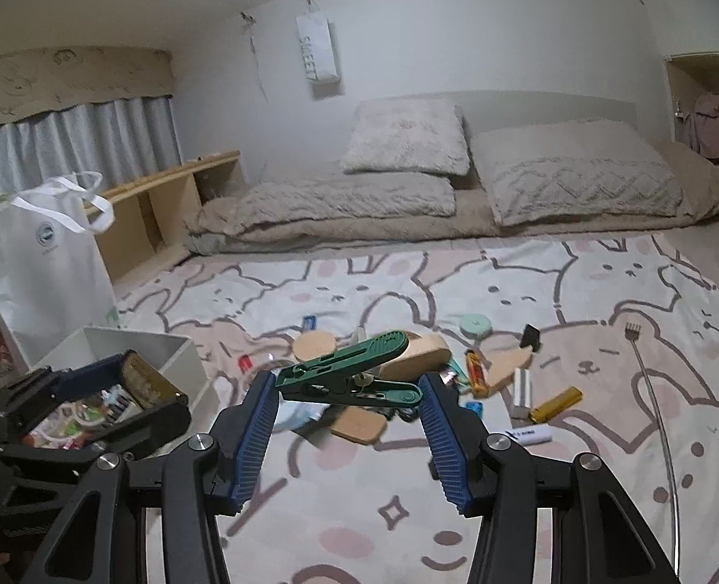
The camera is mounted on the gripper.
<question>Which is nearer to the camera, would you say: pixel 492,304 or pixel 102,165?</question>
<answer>pixel 492,304</answer>
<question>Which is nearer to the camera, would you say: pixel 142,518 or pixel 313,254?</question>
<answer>pixel 142,518</answer>
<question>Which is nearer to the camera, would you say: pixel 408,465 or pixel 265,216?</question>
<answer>pixel 408,465</answer>
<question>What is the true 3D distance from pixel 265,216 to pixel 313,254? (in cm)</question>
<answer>18.8</answer>
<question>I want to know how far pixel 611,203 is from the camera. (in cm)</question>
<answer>68.0</answer>
